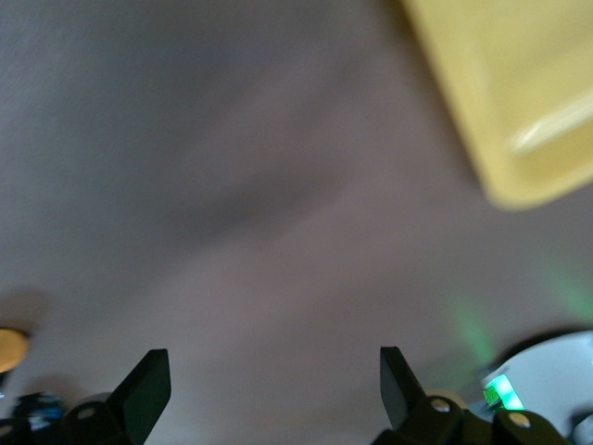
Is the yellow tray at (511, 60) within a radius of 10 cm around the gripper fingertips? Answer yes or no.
no

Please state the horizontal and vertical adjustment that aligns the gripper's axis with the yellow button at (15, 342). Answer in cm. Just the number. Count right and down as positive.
-22.9, 5.7

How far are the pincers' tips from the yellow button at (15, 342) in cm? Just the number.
27.2

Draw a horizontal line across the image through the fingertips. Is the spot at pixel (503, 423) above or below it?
below

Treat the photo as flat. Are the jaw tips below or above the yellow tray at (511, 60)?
below

